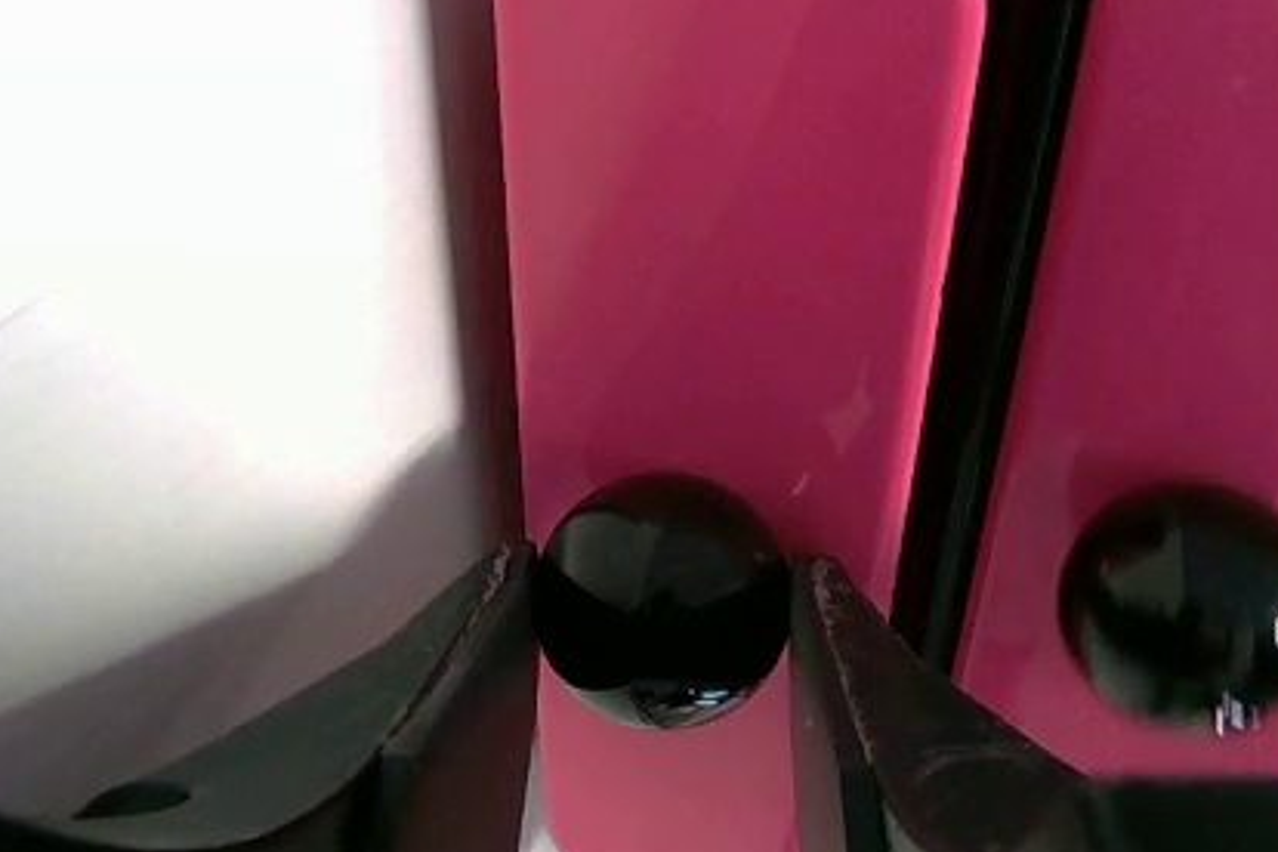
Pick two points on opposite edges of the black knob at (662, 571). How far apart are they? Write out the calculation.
Physical span ≈ 2.9 cm
Edges: (662, 476), (662, 726)
Span in pixels = 726 - 476 = 250 px
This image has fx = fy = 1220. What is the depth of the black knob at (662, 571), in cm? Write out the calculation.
Depth = focal length × physical span / span in pixels = 1220 × 2.9 / 250 = 14.2 cm
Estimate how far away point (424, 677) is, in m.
0.100
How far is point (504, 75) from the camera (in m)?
0.127
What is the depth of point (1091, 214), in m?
0.135
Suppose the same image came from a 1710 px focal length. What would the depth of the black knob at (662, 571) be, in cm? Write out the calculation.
Depth = focal length × physical span / span in pixels = 1710 × 2.9 / 250 = 19.8 cm
